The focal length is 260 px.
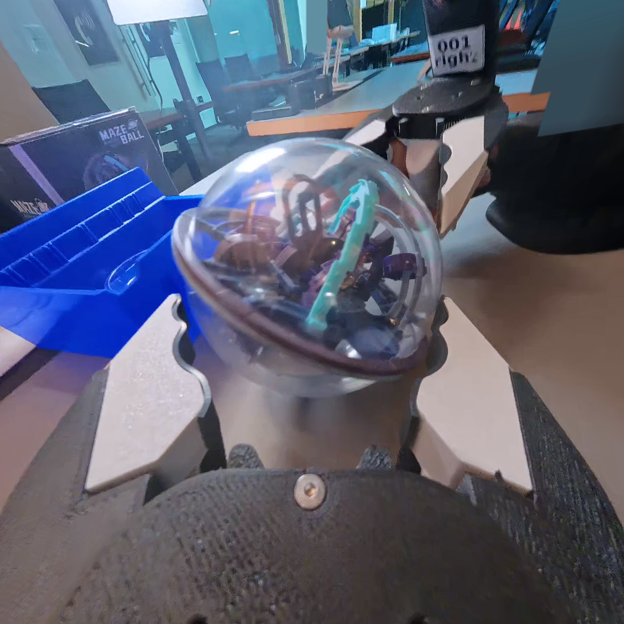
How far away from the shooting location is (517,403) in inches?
2.83

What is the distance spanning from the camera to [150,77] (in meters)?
4.08

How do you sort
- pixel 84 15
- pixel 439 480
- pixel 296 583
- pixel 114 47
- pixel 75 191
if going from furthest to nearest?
1. pixel 114 47
2. pixel 84 15
3. pixel 75 191
4. pixel 439 480
5. pixel 296 583

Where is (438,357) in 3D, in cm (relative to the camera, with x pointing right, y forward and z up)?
(4.7, 9.7, -1.7)

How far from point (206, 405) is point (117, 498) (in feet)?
0.08

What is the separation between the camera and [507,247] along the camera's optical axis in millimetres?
292

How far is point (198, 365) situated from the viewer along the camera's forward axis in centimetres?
24.0

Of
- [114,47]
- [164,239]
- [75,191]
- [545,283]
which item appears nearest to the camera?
[164,239]

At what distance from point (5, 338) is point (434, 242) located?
17.46 inches

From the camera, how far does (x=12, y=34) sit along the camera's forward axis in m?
2.95

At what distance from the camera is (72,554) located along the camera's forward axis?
0.148 feet

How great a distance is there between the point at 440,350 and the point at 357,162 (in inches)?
3.82

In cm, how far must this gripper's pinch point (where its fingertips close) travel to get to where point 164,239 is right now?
13.1

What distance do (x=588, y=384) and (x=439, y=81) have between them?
0.853 ft

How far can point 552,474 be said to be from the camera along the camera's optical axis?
57 mm

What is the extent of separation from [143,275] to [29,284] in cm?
20.5

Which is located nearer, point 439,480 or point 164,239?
point 439,480

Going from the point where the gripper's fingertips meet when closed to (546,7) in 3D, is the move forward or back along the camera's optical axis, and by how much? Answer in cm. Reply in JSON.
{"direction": "forward", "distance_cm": 188.3}

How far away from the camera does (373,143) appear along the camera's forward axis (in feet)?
0.71

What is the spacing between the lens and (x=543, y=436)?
64mm

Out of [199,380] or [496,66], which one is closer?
[199,380]

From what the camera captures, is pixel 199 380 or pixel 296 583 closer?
pixel 296 583

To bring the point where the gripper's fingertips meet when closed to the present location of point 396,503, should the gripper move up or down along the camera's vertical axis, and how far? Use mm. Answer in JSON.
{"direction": "down", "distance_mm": 50}

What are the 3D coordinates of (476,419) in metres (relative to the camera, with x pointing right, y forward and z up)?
(0.043, 0.068, -0.028)

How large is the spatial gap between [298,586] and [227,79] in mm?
4606

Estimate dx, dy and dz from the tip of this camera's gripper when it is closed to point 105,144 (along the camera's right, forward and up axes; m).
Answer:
(-0.284, 0.207, 0.215)

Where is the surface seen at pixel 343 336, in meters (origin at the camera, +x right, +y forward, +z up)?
(0.012, 0.098, -0.009)
